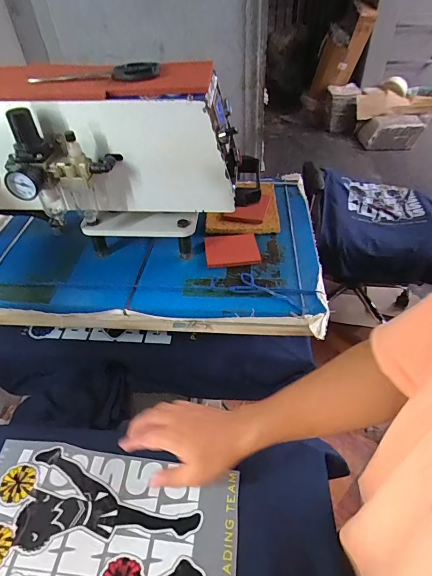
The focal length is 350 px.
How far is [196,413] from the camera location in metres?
0.430

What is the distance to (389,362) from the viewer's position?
0.367 metres

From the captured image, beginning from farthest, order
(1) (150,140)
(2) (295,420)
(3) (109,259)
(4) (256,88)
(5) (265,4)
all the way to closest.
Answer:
(4) (256,88) > (5) (265,4) > (3) (109,259) > (1) (150,140) > (2) (295,420)

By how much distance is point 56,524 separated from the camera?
43.9 centimetres

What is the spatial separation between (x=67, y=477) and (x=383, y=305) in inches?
72.65

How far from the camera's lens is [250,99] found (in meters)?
1.509

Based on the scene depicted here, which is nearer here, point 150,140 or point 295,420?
point 295,420

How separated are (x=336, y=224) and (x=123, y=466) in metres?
1.290

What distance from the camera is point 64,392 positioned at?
64.3cm

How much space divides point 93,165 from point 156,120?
104 mm

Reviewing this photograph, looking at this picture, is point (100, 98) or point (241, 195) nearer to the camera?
point (100, 98)

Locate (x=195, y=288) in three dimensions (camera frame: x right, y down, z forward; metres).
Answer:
(-0.032, 0.000, 0.560)

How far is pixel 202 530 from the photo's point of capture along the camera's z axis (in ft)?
1.413

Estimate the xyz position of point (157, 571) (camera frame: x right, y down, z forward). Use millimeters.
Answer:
(-67, 323, 403)

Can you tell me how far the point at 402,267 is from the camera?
151.3 cm

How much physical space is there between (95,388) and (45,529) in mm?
231

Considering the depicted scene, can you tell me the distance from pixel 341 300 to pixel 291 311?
1.463 metres

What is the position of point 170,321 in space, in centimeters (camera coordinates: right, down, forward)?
(-7.0, 5.2, 54.2)

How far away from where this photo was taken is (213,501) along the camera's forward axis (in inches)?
17.71

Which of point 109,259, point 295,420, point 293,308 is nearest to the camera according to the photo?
point 295,420

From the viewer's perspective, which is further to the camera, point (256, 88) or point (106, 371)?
point (256, 88)

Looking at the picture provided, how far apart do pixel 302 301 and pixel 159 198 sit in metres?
0.266

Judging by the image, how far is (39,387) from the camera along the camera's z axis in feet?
2.173
